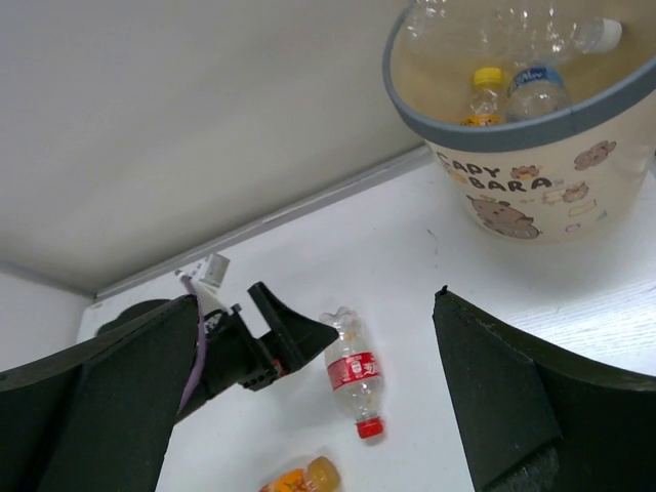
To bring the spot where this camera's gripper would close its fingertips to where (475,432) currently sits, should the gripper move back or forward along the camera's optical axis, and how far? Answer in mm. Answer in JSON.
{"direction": "back", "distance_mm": 41}

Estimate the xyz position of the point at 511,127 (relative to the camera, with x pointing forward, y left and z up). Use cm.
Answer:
(28.5, -12.9, 8.6)

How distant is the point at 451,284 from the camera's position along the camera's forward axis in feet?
1.710

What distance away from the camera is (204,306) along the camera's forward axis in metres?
0.425

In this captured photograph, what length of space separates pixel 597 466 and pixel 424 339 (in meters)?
0.461

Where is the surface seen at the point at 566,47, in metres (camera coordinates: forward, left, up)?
(0.420, -0.248, 0.211)

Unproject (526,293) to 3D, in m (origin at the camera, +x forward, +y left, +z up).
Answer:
(0.470, -0.229, -0.052)

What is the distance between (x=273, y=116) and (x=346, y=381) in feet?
1.261

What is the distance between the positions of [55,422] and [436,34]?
1.484 feet

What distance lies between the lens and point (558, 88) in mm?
387

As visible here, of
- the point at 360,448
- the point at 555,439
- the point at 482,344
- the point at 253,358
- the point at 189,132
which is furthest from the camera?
the point at 189,132

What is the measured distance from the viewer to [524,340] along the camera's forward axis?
95 mm

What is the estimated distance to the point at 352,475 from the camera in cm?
48.4

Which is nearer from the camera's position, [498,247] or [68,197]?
[498,247]

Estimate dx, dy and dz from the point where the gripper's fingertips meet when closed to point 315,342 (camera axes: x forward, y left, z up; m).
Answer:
(0.296, 0.011, -0.084)

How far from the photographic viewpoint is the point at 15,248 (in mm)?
830

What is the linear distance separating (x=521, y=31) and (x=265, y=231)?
1.627ft

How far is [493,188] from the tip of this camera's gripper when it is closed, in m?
0.286

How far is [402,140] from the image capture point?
0.655 meters

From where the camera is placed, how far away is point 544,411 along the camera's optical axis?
0.237 feet

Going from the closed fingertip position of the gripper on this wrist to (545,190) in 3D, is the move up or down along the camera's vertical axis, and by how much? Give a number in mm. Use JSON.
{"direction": "up", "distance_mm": 71}

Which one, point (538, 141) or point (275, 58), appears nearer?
point (538, 141)

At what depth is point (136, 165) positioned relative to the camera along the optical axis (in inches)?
25.83

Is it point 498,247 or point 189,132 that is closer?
point 498,247

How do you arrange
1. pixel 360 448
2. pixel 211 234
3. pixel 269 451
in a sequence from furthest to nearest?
pixel 211 234 → pixel 269 451 → pixel 360 448

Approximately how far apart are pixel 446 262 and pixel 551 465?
481 millimetres

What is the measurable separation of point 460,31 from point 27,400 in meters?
0.473
